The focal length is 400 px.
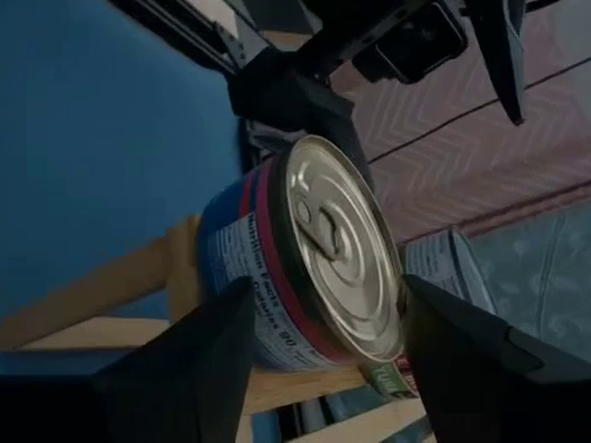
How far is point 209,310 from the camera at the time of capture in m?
0.081

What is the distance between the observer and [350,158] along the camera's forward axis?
0.666 ft

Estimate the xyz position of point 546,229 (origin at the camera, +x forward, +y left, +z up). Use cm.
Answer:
(153.1, -94.7, -3.0)

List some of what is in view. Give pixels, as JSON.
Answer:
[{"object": "red band", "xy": [278, 272]}]

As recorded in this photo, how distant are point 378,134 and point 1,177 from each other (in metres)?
1.491

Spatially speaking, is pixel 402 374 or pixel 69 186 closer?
pixel 402 374

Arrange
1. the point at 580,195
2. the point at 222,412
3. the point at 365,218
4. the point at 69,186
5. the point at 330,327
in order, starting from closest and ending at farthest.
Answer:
the point at 222,412, the point at 330,327, the point at 365,218, the point at 69,186, the point at 580,195

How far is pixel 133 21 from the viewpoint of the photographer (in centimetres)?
42.6

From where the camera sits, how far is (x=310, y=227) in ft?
0.435

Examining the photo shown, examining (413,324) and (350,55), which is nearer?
(413,324)

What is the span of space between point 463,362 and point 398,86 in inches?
62.31

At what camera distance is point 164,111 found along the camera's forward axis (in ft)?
1.367

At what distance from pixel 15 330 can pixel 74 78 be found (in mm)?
222

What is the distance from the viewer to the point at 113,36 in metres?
0.392

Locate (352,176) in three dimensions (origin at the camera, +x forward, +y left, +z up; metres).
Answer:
(0.171, -0.024, 0.019)

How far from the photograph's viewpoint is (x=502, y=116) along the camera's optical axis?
1.436 m

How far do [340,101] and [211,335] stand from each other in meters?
0.188

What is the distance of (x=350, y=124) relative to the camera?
0.223 m
